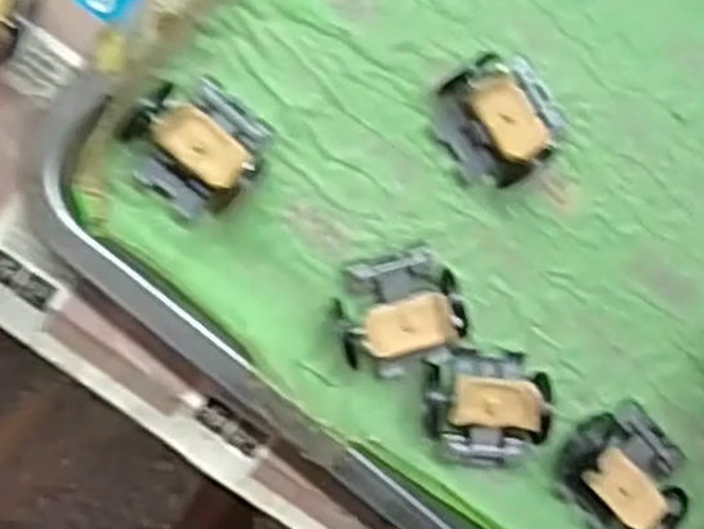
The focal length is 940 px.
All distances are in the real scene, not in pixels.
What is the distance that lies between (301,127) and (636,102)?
0.133 m

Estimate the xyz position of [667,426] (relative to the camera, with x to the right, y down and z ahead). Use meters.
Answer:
(0.128, 0.065, 0.375)

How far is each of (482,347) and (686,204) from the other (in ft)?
0.332

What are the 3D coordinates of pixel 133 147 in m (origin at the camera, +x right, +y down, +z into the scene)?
(-0.078, -0.043, 0.345)

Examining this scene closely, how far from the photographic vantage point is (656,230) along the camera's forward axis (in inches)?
14.34

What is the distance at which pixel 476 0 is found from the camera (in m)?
0.356

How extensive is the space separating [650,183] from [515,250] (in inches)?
2.40

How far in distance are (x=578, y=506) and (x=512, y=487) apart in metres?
0.028

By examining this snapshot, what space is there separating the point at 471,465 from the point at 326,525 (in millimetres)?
65

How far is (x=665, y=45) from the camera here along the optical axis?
0.359 metres

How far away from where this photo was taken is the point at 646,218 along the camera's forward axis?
14.35 inches

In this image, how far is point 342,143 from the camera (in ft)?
1.181

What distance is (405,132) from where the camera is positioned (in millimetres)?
358

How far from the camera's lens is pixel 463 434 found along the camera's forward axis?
0.362 meters

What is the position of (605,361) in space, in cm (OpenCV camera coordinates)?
(10.2, 3.9, 37.3)

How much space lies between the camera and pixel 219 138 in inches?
13.26

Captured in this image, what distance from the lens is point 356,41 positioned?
1.166ft
